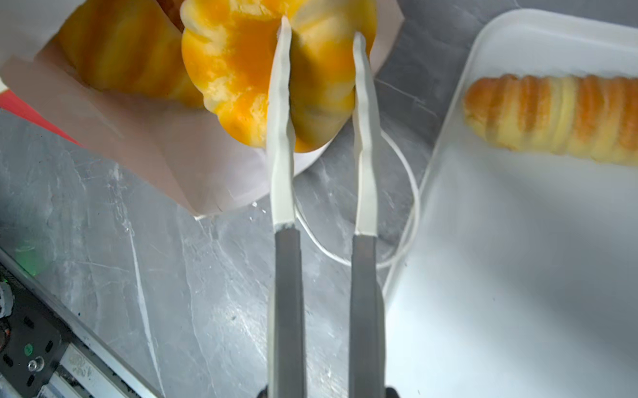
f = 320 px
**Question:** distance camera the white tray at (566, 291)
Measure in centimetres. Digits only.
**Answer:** 21.9

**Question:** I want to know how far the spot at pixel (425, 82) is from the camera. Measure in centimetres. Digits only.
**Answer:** 27.6

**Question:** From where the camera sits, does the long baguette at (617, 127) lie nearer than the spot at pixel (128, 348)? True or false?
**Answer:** true

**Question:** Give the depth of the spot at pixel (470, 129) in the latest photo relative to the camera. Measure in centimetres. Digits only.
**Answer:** 25.6

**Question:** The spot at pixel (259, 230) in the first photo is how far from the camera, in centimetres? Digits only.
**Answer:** 28.8

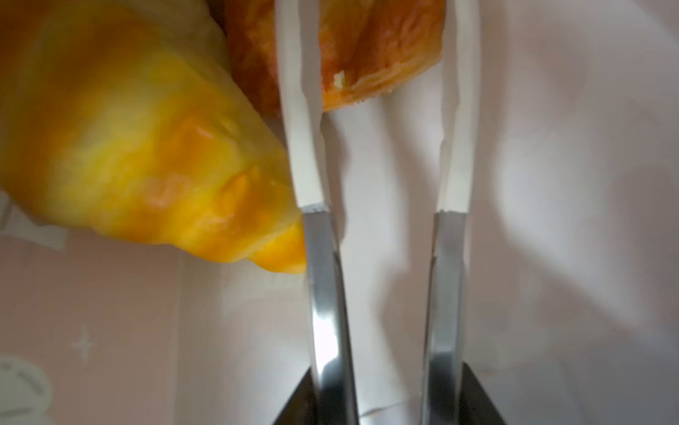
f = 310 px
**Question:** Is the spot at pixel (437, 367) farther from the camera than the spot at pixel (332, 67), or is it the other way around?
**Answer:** spot at pixel (332, 67)

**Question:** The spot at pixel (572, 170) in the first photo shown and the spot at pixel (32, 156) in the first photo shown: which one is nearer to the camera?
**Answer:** spot at pixel (572, 170) in the first photo shown

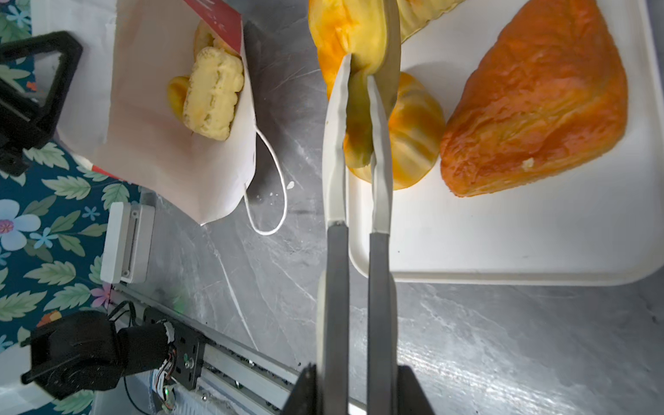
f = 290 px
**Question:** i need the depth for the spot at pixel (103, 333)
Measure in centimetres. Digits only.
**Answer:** 39.6

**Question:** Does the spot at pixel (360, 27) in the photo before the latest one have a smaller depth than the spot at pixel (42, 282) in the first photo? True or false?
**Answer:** true

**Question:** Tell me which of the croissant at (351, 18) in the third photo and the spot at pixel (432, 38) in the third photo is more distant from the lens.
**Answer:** spot at pixel (432, 38) in the third photo

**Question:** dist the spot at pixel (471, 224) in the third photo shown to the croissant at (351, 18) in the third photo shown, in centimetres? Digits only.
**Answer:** 15.9

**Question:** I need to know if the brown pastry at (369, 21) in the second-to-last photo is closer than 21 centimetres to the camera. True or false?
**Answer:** true

